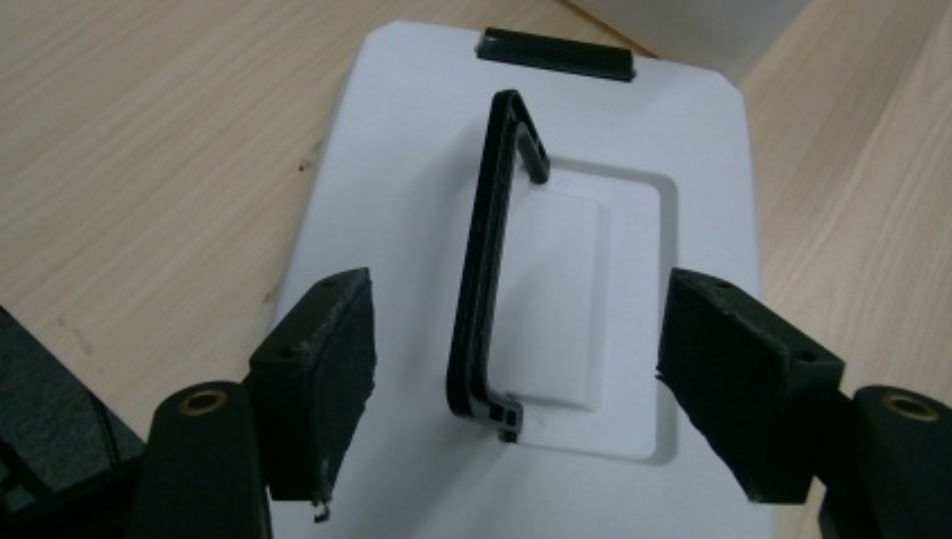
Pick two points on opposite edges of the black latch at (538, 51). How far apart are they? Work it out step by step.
Physical size ≈ 6.7 cm
Edges: (480, 42), (631, 66)
Size in pixels = sqrt((631 - 480)^2 + (66 - 42)^2) = 153 px
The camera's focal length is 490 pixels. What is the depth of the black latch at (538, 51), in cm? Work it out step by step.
Distance = focal length * physical size / size in pixels = 490 * 6.7 / 153 = 21.5 cm
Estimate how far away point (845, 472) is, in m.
0.064
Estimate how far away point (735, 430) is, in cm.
8.0
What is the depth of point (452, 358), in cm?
12.7
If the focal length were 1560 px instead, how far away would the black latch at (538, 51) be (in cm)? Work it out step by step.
Distance = focal length * physical size / size in pixels = 1560 * 6.7 / 153 = 68.3 cm
